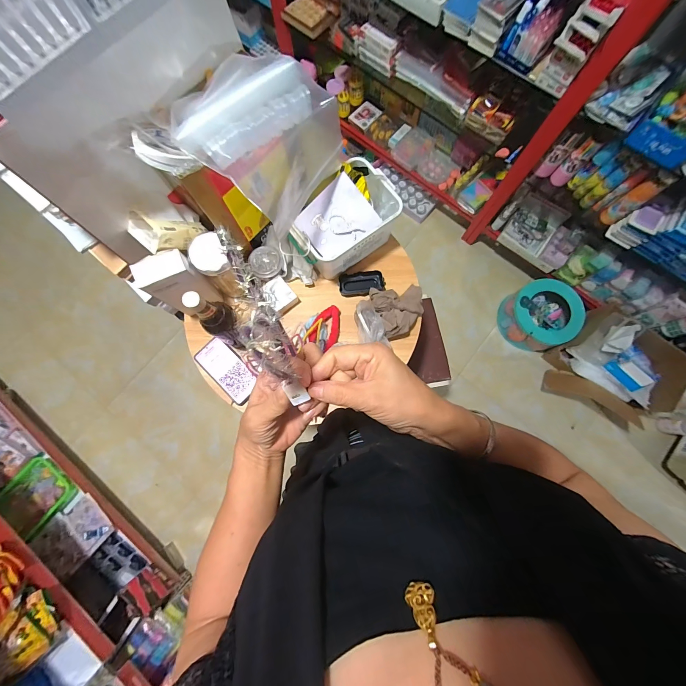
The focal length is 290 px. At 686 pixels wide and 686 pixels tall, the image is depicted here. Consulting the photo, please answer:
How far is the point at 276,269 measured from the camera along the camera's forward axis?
2.246ft

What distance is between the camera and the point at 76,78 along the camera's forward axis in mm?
387

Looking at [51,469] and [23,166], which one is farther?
[51,469]

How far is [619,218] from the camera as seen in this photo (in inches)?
37.41

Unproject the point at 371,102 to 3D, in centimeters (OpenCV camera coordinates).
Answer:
(13.7, -116.8, 140.2)

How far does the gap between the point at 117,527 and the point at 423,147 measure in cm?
204.6

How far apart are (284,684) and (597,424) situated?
5.452 feet

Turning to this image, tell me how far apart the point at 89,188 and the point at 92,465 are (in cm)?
125.4

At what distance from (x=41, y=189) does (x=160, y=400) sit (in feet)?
3.384

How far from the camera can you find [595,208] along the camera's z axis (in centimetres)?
98.1

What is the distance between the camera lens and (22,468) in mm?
1071

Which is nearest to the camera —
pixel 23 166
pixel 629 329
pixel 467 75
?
pixel 23 166

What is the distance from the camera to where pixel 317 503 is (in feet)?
0.814

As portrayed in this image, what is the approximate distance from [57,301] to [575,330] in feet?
7.723

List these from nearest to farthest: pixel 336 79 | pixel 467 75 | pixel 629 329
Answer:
pixel 467 75
pixel 629 329
pixel 336 79

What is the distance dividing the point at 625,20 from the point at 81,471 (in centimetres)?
216.3

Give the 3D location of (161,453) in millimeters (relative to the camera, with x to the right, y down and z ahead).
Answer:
(-801, 487, 1274)

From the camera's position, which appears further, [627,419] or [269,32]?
[269,32]

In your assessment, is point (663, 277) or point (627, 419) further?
point (627, 419)

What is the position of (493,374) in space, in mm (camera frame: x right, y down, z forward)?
(690, 142, 1318)

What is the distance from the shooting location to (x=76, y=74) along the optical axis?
1.264 feet

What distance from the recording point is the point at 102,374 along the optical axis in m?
1.279

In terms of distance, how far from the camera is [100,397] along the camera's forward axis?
127.5 cm
